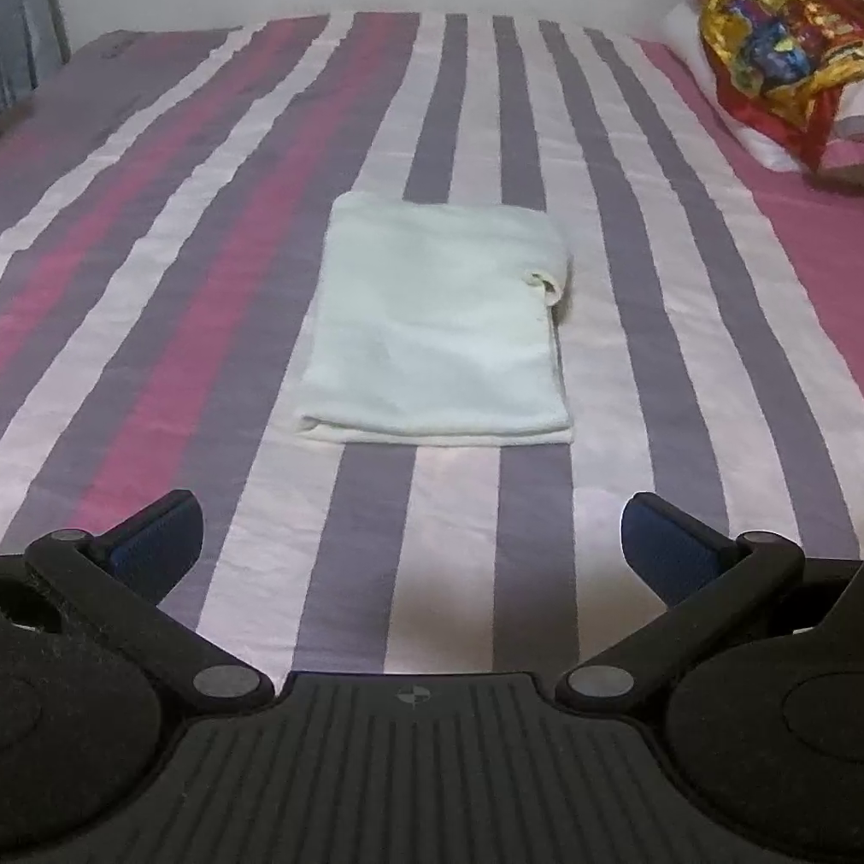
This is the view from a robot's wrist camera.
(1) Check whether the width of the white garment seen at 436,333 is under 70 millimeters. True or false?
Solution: false
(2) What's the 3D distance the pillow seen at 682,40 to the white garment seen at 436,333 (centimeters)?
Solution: approx. 97.0 centimeters
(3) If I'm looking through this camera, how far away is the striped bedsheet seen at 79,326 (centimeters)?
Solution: approx. 50.5 centimeters
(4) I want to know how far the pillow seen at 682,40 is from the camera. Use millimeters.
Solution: approx. 1060 millimeters
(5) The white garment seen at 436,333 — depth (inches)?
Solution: approx. 18.3 inches
